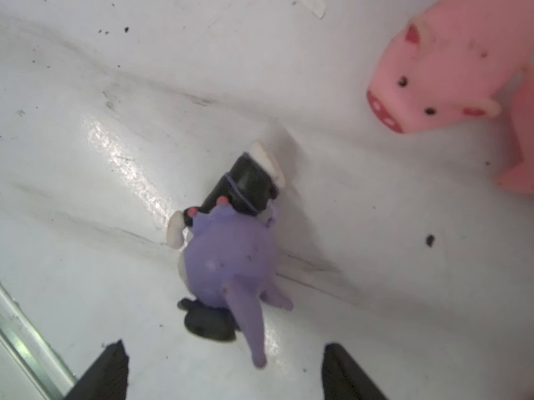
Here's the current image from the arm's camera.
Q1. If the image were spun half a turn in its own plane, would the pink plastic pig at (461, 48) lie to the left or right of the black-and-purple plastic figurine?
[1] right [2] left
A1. 2

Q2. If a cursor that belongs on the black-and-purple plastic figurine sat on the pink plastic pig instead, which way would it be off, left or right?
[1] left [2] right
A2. 2

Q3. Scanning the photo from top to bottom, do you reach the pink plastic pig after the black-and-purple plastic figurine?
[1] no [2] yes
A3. 1

